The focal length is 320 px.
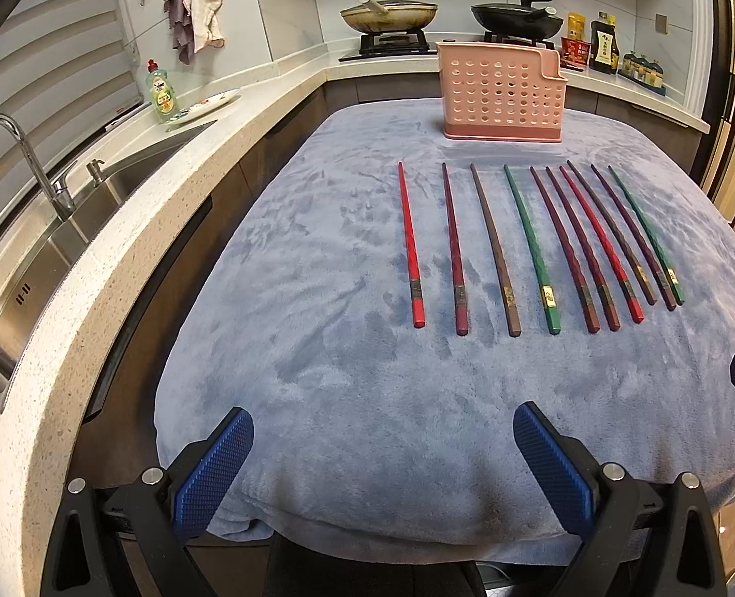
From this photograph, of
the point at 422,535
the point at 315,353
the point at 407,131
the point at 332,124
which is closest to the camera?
the point at 422,535

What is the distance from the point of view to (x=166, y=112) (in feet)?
2.295

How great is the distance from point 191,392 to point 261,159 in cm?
42.6

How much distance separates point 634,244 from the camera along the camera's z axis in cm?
23.0

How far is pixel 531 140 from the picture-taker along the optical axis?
0.382 metres

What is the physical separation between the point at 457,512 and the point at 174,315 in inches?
13.21

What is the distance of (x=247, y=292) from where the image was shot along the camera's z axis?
0.265 meters

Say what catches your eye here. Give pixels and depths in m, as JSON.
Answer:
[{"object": "grey-blue fleece cloth", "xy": [328, 391], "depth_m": 0.195}]

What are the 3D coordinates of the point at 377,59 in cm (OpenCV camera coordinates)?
(2.1, -67.2, 70.9)

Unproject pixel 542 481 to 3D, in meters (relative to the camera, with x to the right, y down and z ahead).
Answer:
(0.055, 0.058, 0.078)

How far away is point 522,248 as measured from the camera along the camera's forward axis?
0.248 metres

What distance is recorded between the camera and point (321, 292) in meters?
0.250

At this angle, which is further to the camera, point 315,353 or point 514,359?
point 315,353

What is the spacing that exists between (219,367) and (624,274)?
0.338 metres

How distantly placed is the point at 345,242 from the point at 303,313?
82 mm

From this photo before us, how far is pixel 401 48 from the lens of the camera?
31.27 inches

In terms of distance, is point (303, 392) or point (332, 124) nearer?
point (303, 392)

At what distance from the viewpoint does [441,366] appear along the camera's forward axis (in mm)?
193
